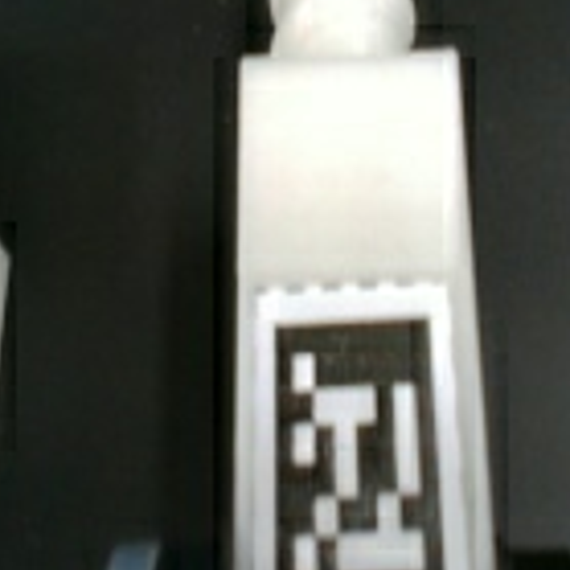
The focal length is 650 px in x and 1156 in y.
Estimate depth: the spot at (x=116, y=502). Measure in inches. 4.3 inches
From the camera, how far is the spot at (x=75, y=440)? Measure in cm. 11.3 centimeters
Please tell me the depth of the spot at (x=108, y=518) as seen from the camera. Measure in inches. 4.3 inches
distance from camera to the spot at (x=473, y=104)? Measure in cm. 12.1 centimeters
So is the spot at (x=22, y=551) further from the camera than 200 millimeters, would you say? no
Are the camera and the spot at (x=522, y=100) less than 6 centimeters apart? no
